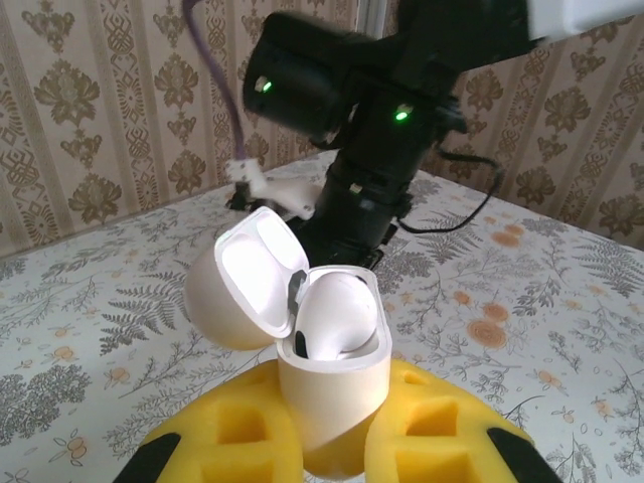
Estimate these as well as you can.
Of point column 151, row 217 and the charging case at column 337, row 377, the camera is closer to the charging case at column 337, row 377.
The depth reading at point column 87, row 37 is 44.5 centimetres.
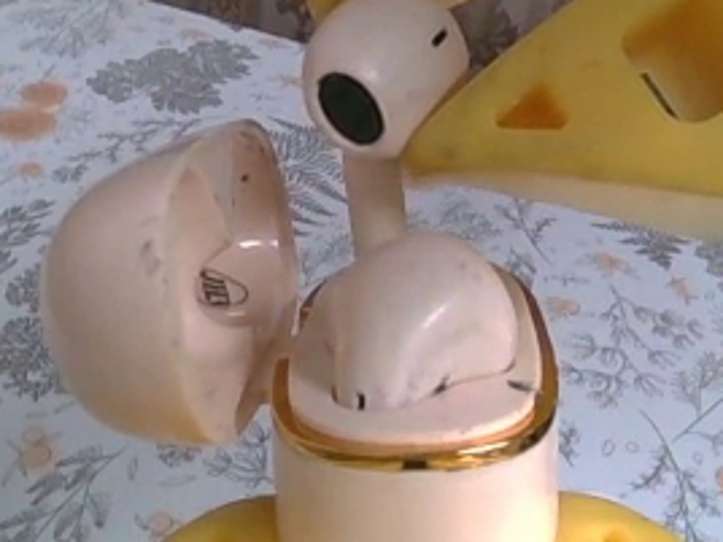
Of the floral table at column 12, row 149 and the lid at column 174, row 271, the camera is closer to the lid.
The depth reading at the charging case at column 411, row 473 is 7.1 centimetres.
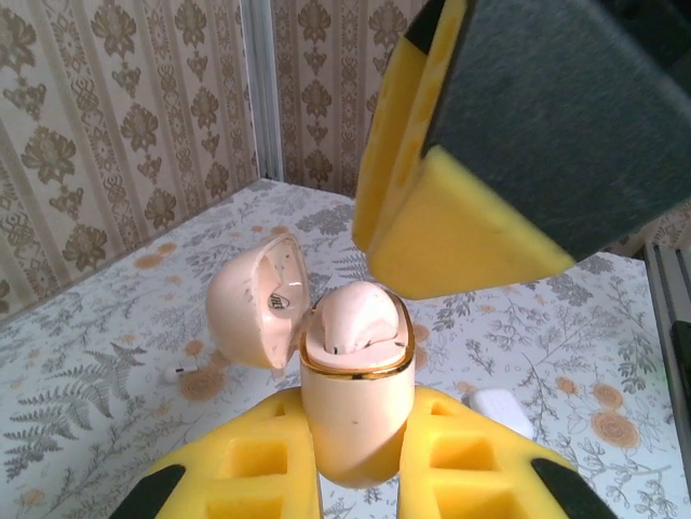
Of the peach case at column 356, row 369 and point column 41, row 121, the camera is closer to the peach case at column 356, row 369.
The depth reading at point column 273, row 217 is 73.8 centimetres.
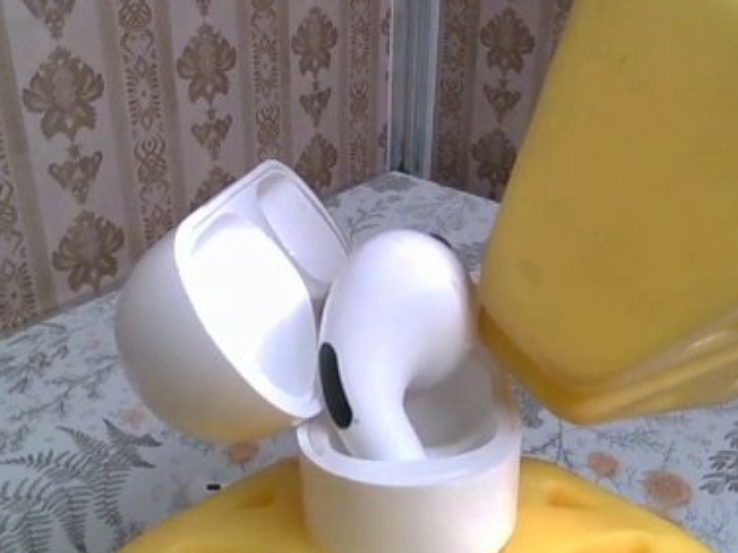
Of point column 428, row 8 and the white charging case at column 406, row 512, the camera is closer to the white charging case at column 406, row 512.
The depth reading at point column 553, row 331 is 6.3 centimetres.
